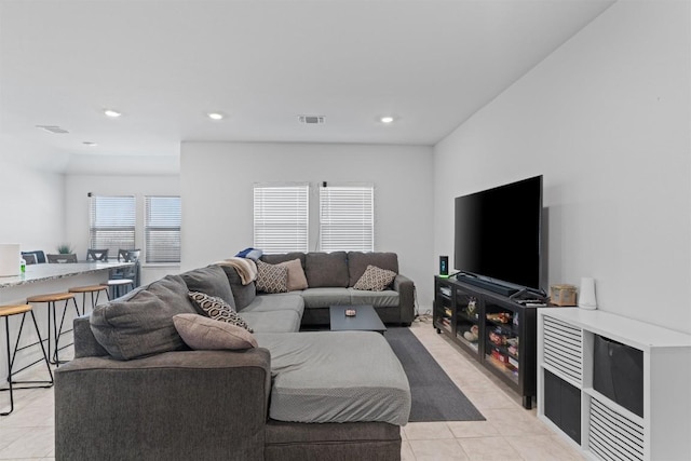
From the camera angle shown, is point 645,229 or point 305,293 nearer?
point 645,229

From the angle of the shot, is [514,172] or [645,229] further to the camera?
[514,172]

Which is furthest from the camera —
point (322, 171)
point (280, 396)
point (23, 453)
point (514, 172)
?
point (322, 171)

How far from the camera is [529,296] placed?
2.83 meters

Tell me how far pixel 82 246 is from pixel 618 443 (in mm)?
8197

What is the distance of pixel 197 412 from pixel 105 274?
3.55 meters

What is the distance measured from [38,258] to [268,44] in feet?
19.1

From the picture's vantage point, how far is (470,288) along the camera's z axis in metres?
3.49

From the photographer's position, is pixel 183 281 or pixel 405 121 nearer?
pixel 183 281

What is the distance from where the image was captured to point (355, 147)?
18.9 ft

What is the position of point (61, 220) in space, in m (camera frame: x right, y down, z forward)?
(-5.28, -0.18, 6.96)

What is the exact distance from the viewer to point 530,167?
3.21 metres

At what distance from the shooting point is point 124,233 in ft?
23.3

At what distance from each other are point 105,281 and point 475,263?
4.22 meters

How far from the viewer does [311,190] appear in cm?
575

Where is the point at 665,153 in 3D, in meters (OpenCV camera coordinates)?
(1.65, -0.39, 1.93)

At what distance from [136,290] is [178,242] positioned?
18.3 feet

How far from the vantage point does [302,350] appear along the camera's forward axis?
90.4 inches

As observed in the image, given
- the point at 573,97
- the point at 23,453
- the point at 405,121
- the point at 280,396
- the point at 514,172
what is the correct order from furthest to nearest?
1. the point at 405,121
2. the point at 514,172
3. the point at 573,97
4. the point at 23,453
5. the point at 280,396

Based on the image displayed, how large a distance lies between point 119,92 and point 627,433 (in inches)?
181

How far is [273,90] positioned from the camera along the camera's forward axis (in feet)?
11.9

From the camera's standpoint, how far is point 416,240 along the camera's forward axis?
584cm

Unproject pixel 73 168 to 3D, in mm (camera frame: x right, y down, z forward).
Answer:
(-4966, -1125, 6867)
